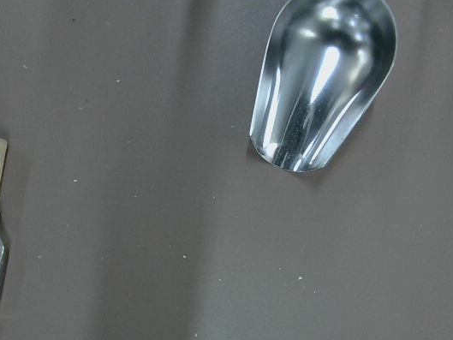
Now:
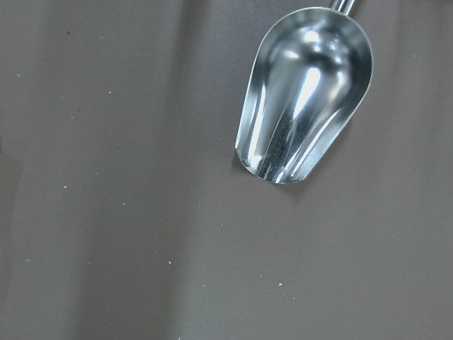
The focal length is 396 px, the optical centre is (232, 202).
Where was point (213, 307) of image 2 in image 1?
[230, 303]
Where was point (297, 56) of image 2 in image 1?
[314, 34]
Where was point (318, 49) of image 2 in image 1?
[337, 26]
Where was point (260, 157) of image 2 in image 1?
[276, 144]
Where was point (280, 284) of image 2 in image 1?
[300, 278]
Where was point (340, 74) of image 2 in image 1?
[361, 52]
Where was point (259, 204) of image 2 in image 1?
[276, 194]
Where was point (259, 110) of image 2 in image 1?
[275, 94]
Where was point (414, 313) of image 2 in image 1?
[443, 306]
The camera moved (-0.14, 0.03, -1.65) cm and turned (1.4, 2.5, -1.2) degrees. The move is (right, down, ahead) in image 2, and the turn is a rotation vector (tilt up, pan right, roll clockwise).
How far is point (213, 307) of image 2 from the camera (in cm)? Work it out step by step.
Match in image 1: (230, 303)
Lens distortion: small
Without the rotation = (230, 303) rotated by (-1.4, -2.5, 1.2) degrees = (210, 313)
Shift in y = 313 - 307 = 6 px, too small to triangulate
Depth by eye ≈ 35.2 cm
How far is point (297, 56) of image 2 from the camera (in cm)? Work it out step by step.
Match in image 1: (314, 34)
Lens distortion: small
Without the rotation = (314, 34) rotated by (-1.4, -2.5, 1.2) degrees = (299, 48)
Shift in y = 48 - 56 = -8 px, too small to triangulate
Depth by eye ≈ 33.6 cm
